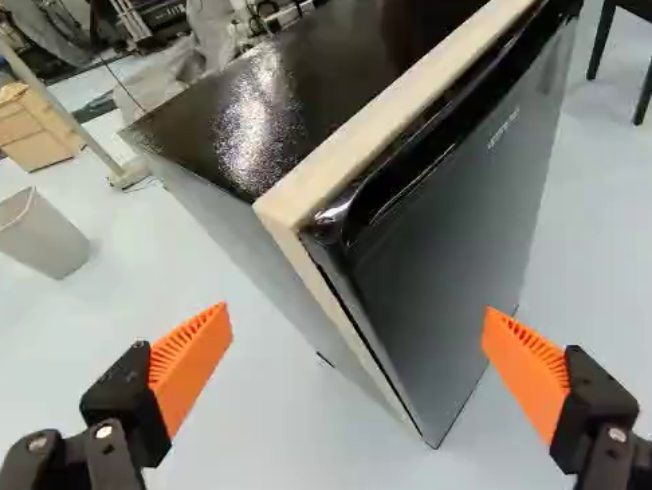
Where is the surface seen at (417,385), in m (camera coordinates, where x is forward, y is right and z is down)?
(0.451, 0.133, 0.204)

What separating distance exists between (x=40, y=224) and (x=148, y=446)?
1.965 meters

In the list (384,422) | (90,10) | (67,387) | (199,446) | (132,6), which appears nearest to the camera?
(384,422)

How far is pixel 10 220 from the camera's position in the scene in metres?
1.633

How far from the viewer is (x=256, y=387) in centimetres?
101.7

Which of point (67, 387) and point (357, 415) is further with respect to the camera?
point (67, 387)

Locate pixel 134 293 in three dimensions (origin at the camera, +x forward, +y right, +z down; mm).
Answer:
(1513, -838, 214)

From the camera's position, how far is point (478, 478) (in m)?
0.683

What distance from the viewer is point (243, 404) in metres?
0.996

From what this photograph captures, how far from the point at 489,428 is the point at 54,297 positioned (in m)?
1.989

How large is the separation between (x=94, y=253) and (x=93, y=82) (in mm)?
4432

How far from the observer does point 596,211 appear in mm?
1000

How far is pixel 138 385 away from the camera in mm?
119

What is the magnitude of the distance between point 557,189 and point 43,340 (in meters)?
2.228

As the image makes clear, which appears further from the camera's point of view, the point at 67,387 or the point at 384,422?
the point at 67,387

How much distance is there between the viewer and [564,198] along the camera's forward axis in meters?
1.078

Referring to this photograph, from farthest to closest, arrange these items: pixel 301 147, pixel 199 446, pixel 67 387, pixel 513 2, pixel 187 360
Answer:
pixel 67 387, pixel 199 446, pixel 513 2, pixel 301 147, pixel 187 360

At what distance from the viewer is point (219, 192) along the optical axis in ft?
0.968

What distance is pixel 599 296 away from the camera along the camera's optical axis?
0.831 metres

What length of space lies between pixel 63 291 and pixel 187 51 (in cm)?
316.8

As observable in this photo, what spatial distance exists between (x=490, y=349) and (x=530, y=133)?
0.348 meters

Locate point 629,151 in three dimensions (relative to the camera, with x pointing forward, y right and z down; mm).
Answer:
(1108, 1183, -367)

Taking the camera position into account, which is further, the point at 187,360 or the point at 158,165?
the point at 158,165
